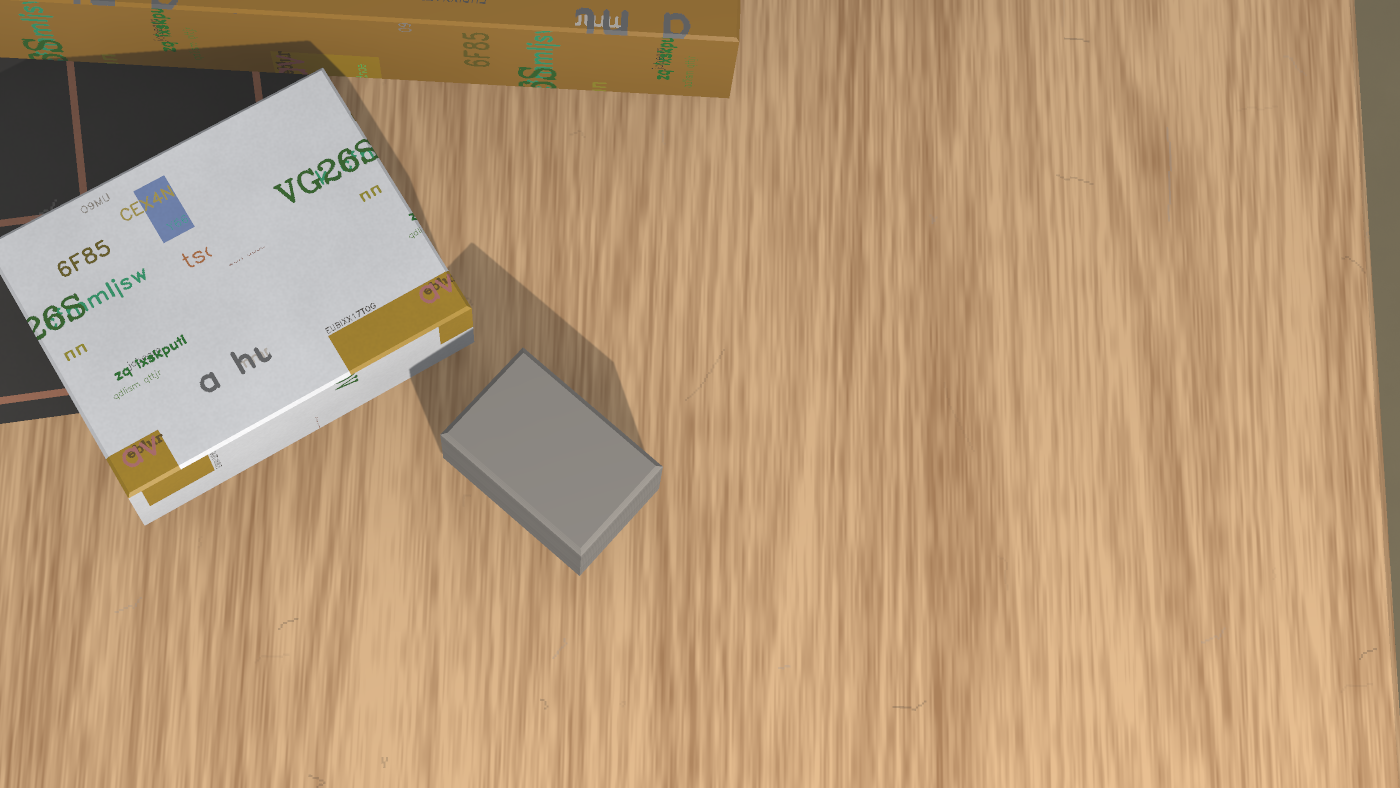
I need the actual distance from the surface at <1073, 315> to the box at <234, 294>, not the on-screen one. -> Around 20.1cm.
Under 90cm from the camera, the box at <234, 294>? (Y/N) -> Y
Give the depth of the block at <551, 461> relative to the camera. -> 59.0cm from the camera.
How far does the camera sit from the surface at <376, 211>? -> Approximately 59.9cm.
What is the true 3D distance from the block at <551, 461> to the surface at <263, 358>? -> Around 6.9cm.
What distance separates the surface at <1073, 315> from the camera? -> Close to 63.1cm.
Estimate the real-world distance between the surface at <523, 479> and the surface at <1204, 698>. -> I get 16.7cm.
